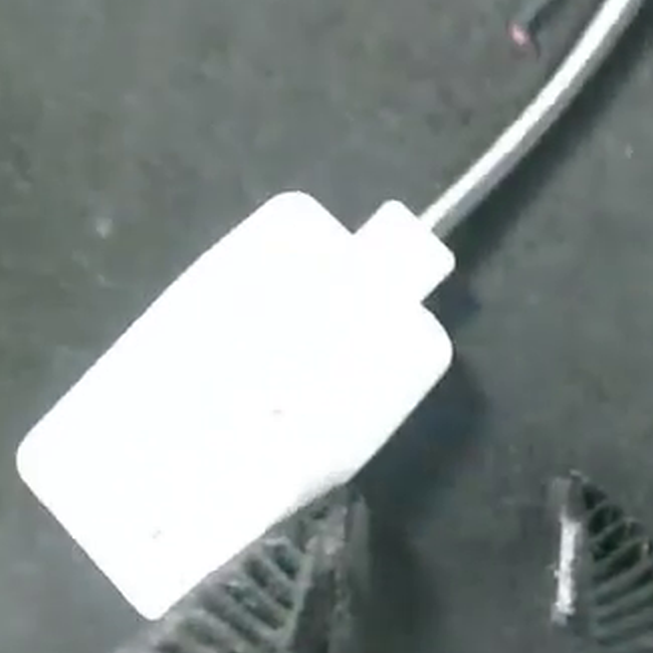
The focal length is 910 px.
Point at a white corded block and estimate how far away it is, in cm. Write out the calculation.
Location: (290, 350)
Edges: (85, 549), (423, 225)
Size in pixels = √((423 − 85)² + (549 − 225)²) = 468 px
Actual size ≈ 6.1 cm
Depth = focal length × actual size ÷ size in pixels = 910 × 6.1 ÷ 468 = 11.9 cm
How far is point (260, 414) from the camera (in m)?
0.118
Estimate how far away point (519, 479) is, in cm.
12.9
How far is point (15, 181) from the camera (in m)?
0.134
